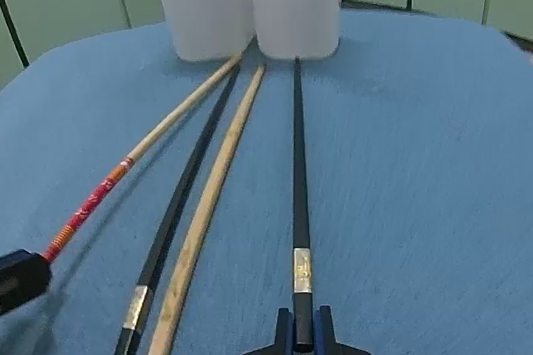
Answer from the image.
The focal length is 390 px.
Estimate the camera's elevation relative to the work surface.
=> 5.2 in
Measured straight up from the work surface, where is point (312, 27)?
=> 1.1 in
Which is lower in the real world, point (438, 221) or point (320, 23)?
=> Point (438, 221)
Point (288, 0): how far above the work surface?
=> 2.1 in
